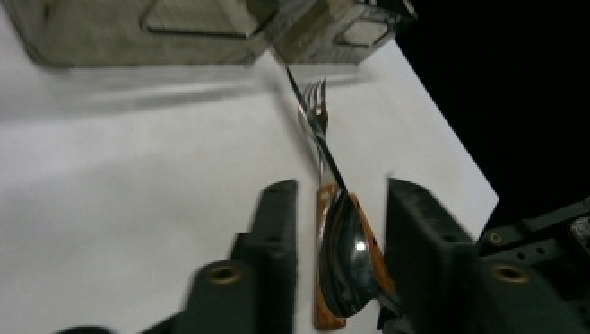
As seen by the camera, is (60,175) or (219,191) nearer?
(60,175)

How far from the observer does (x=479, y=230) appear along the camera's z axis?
1.471 feet

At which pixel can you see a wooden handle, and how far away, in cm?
(327, 316), 20.6 cm

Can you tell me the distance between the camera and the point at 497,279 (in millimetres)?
64

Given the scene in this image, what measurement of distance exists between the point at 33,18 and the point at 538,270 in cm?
24.9

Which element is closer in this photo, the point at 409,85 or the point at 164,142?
the point at 164,142

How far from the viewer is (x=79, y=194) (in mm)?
163

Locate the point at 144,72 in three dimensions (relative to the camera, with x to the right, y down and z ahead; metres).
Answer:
(-0.082, -0.051, 0.218)

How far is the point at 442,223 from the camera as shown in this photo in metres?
0.08

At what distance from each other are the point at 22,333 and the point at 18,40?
126 millimetres

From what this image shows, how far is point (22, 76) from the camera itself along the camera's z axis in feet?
0.56

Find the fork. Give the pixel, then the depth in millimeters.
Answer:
(316, 112), 294 millimeters

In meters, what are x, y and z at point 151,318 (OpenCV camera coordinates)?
(-0.058, 0.062, 0.157)

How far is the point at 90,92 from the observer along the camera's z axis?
191 mm

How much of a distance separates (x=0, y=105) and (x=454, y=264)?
0.18m

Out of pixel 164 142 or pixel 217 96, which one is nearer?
pixel 164 142

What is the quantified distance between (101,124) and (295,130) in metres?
0.14

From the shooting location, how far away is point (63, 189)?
0.16 meters

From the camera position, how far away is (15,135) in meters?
0.16
